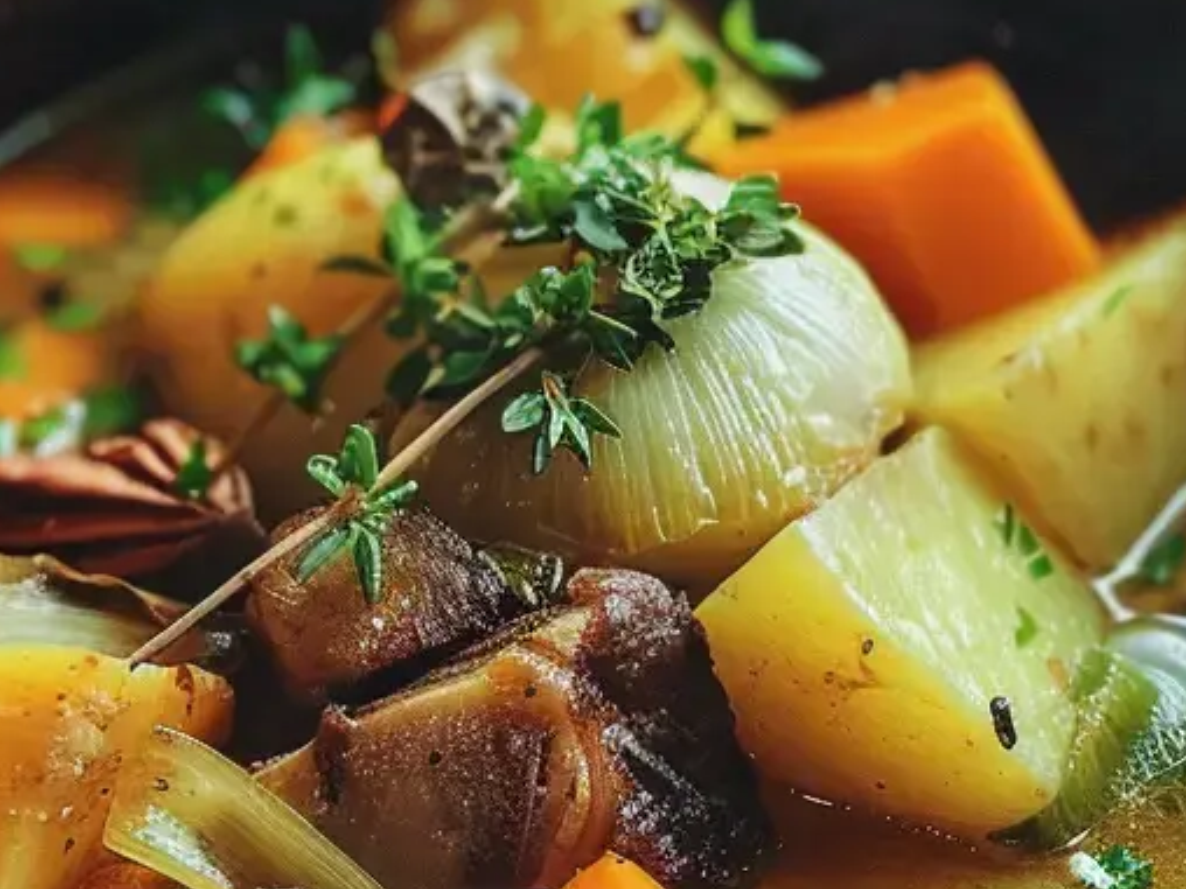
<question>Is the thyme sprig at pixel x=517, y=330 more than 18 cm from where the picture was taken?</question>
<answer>Yes.</answer>
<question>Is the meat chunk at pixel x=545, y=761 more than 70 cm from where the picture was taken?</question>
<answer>No.</answer>
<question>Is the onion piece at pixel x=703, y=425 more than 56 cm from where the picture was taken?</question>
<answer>No.</answer>
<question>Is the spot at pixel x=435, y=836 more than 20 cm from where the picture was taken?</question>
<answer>Yes.</answer>
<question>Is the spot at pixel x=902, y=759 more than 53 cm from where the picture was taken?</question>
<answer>No.</answer>
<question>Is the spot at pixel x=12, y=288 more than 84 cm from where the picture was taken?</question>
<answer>No.</answer>
